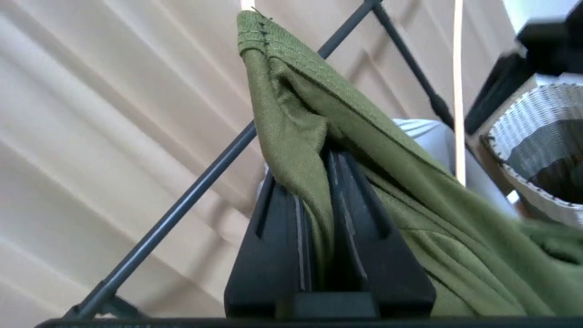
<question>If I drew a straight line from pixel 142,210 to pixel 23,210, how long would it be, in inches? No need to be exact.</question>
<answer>Best guess: 7 inches.</answer>
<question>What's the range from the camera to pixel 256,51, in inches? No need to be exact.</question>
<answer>Close to 4 inches.</answer>
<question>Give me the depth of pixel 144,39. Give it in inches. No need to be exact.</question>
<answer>Looks like 23 inches.</answer>
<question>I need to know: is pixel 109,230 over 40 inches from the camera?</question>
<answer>No</answer>
